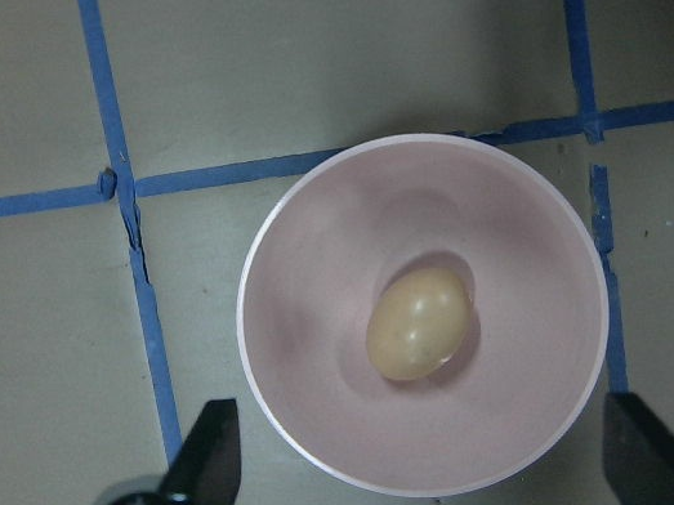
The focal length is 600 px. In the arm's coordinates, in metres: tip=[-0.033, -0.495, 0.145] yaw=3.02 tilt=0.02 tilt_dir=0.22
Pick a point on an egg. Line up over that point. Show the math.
Egg: at (420, 318)
Going straight down, the gripper lands at: (403, 296)
Error right in the picture ≈ 0.007 m
Error up in the picture ≈ -0.010 m
Picture right, in the arm's axes = (cos(yaw), sin(yaw)) = (cos(3.02), sin(3.02)) = (-0.993, 0.121)
Picture up, in the arm's axes = (-sin(yaw), cos(yaw)) = (-0.121, -0.993)
Move = error right · picture right + error up · picture up = 0.007 · (-0.993, 0.121) + (-0.010) · (-0.121, -0.993) = (-0.006, 0.011) m
Target = tip + move = (-0.033, -0.495) + (-0.006, 0.011) = (-0.039, -0.484) m
Distance to move = √((-0.006)² + 0.011²) = 0.013 m
Already lined up (within 0.02 m)? 0.013 < 0.02, so yes
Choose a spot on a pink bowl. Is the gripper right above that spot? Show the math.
Pink bowl: at (397, 205)
Going straight down, the gripper lands at: (403, 296)
Error right in the picture ≈ -0.002 m
Error up in the picture ≈ 0.038 m
Picture right, in the arm's axes = (cos(yaw), sin(yaw)) = (cos(3.02), sin(3.02)) = (-0.993, 0.121)
Picture up, in the arm's axes = (-sin(yaw), cos(yaw)) = (-0.121, -0.993)
Move = error right · picture right + error up · picture up = -0.002 · (-0.993, 0.121) + 0.038 · (-0.121, -0.993) = (-0.003, -0.038) m
Target = tip + move = (-0.033, -0.495) + (-0.003, -0.038) = (-0.036, -0.533) m
Distance to move = √((-0.003)² + (-0.038)²) = 0.038 m
Lined up (within 0.02 m)? 0.038 ≥ 0.02, so no
